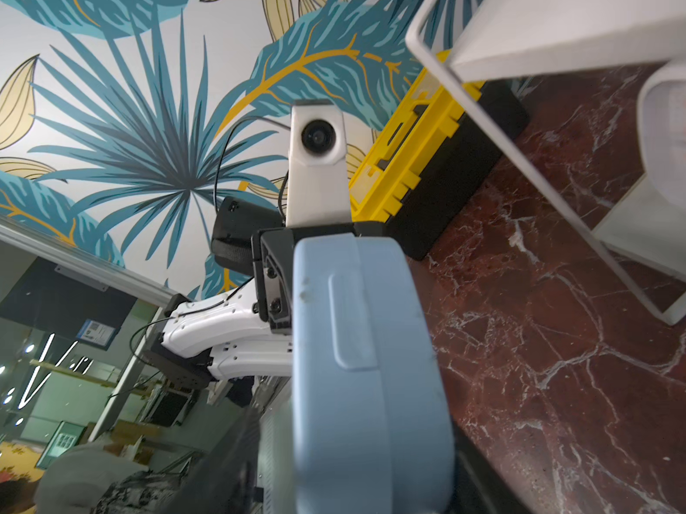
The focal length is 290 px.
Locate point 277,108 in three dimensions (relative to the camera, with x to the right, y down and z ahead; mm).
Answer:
(-131, -278, 586)

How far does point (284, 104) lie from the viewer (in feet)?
1.924

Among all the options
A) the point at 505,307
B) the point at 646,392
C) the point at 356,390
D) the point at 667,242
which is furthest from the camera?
the point at 505,307

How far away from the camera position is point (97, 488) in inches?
72.50

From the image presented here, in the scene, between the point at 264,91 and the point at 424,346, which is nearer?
the point at 424,346

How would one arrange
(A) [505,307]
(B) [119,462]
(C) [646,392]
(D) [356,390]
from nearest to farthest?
1. (D) [356,390]
2. (C) [646,392]
3. (A) [505,307]
4. (B) [119,462]

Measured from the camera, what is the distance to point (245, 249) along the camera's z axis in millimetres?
276

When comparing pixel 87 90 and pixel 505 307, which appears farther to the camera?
pixel 87 90

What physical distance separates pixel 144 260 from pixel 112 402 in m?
0.380

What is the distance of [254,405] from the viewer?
91.2cm

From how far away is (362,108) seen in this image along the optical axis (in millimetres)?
621

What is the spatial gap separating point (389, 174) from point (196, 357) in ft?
1.368

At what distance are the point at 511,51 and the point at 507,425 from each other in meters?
0.391

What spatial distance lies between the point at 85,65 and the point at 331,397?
69.7 cm

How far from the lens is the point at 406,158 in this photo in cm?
51.7

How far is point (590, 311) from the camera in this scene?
0.343 meters

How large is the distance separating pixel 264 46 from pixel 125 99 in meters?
0.267

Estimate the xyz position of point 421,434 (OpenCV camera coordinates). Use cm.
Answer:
(1.8, 3.9, 6.9)

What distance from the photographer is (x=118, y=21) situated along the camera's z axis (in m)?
0.480

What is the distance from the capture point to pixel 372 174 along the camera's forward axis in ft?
1.913

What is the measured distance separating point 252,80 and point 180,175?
0.750 feet

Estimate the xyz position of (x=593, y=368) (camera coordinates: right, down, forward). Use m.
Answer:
(0.270, 0.112, 0.318)

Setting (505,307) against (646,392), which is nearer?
(646,392)
